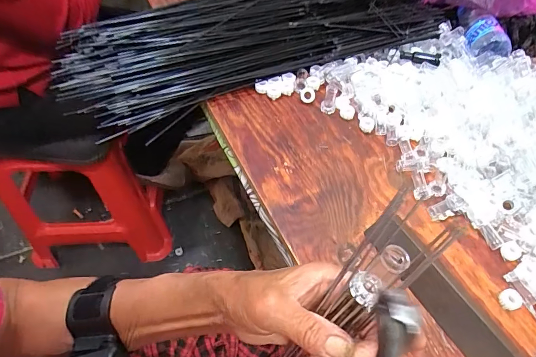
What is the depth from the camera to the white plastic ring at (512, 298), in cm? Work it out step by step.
Edge pixels: (503, 289), (517, 310)
True span across the line of sight ≈ 2.7 cm
Apparent span = √((517 − 503)² + (310 − 289)²) = 25 px
Focal length ≈ 370 px
Distance = focal length × true span / apparent span = 370 × 2.7 / 25 = 40.0 cm
